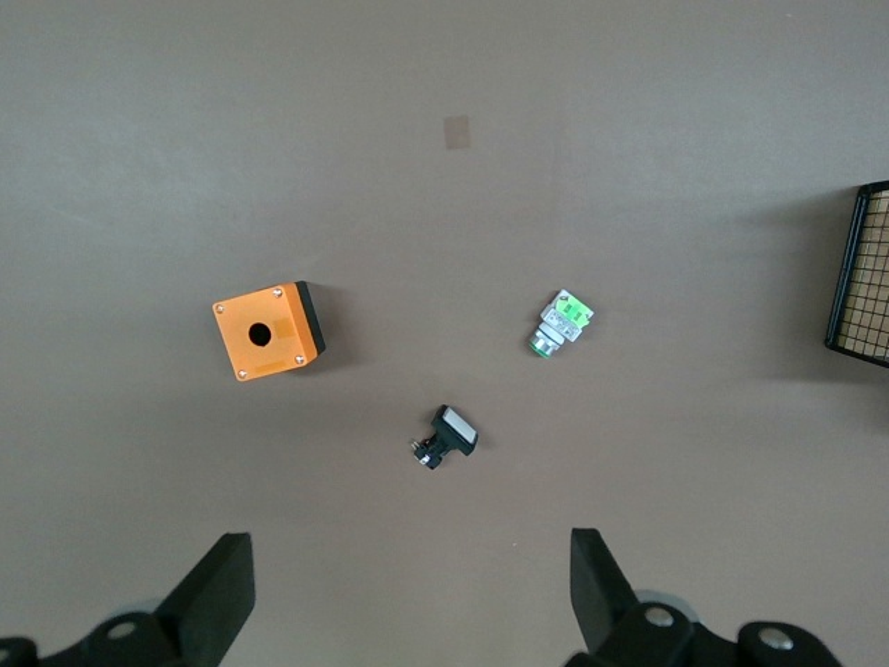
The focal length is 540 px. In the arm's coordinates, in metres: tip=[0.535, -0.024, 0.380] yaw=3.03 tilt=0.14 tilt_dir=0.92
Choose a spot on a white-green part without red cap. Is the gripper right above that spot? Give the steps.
White-green part without red cap: pixel (566, 313)
Where the gripper would land: (465, 322)
Gap right in the image ≈ 0.097 m
Gap up in the image ≈ 0.014 m
Image right, in the arm's axes = (cos(yaw), sin(yaw)) = (cos(3.03), sin(3.03)) = (-0.994, 0.111)
Image up, in the arm's axes = (-sin(yaw), cos(yaw)) = (-0.111, -0.994)
Move = gap right × image right + gap up × image up = 0.097 × (-0.994, 0.111) + 0.014 × (-0.111, -0.994) = (-0.098, -0.003) m
Target = tip + move = (0.535, -0.024) + (-0.098, -0.003) = (0.437, -0.027) m
Distance to move = √((-0.098)² + (-0.003)²) = 0.098 m
Lined up (within 0.02 m)? 0.098 ≥ 0.02, so no
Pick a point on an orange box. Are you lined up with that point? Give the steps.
Orange box: pixel (270, 330)
Where the gripper would land: (465, 322)
Gap right in the image ≈ -0.176 m
Gap up in the image ≈ 0.005 m
Image right, in the arm's axes = (cos(yaw), sin(yaw)) = (cos(3.03), sin(3.03)) = (-0.994, 0.111)
Image up, in the arm's axes = (-sin(yaw), cos(yaw)) = (-0.111, -0.994)
Move = gap right × image right + gap up × image up = -0.176 × (-0.994, 0.111) + 0.005 × (-0.111, -0.994) = (0.174, -0.025) m
Target = tip + move = (0.535, -0.024) + (0.174, -0.025) = (0.709, -0.049) m
Distance to move = √(0.174² + (-0.025)²) = 0.176 m
Lined up (within 0.02 m)? 0.176 ≥ 0.02, so no
